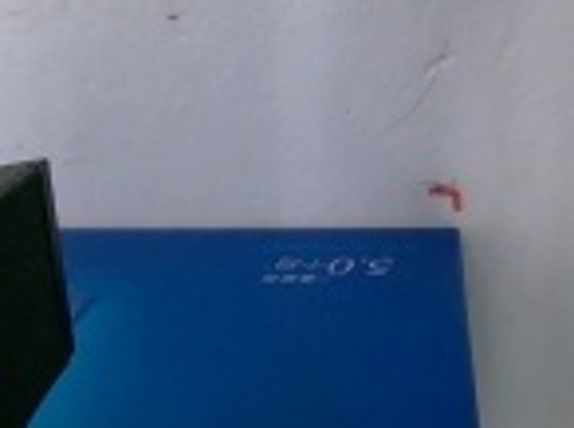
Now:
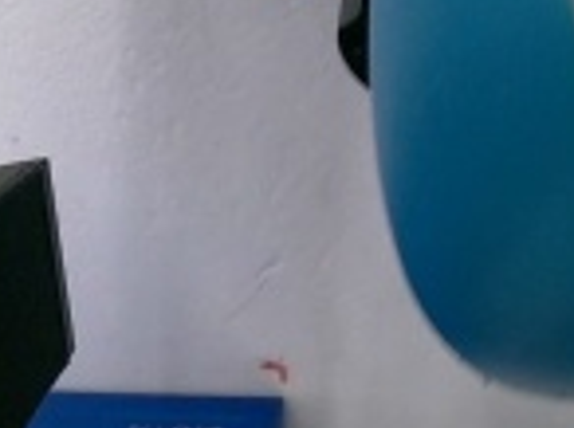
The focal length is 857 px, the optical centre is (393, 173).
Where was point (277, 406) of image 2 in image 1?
[452, 239]
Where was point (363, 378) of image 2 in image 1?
[557, 203]
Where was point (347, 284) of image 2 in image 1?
[537, 81]
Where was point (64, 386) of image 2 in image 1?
[192, 224]
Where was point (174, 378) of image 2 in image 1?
[324, 210]
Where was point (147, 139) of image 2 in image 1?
out of view
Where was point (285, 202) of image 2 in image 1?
out of view
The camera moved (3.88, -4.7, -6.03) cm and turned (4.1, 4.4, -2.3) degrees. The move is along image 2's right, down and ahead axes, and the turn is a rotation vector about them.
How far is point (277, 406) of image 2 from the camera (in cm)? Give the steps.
Same point in image 1: (452, 239)
Lens distortion: small
Corrected for the turn = (452, 239) rotated by (-4.1, -4.4, 2.3) degrees = (382, 302)
Disparity in x = 382 - 277 = 105 px
Pixels from centre = 382 - 393 = -11 px
Depth = (focal length * move right - pixels from centre * move ahead) / disparity = (857 * 3.88 - (-11) * (-6.03)) / 105 = (3325.16 - 66.33) / 105 = 3258.83 / 105 = 31.0 cm
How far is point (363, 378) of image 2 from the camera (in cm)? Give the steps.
Same point in image 1: (557, 203)
Lens distortion: small
Corrected for the turn = (557, 203) rotated by (-4.1, -4.4, 2.3) degrees = (488, 269)
Disparity in x = 488 - 363 = 125 px
Pixels from centre = 488 - 393 = 95 px
Depth = (focal length * move right - pixels from centre * move ahead) / disparity = (857 * 3.88 - 95 * (-6.03)) / 125 = (3325.16 - (-572.85)) / 125 = 3898.01 / 125 = 31.2 cm
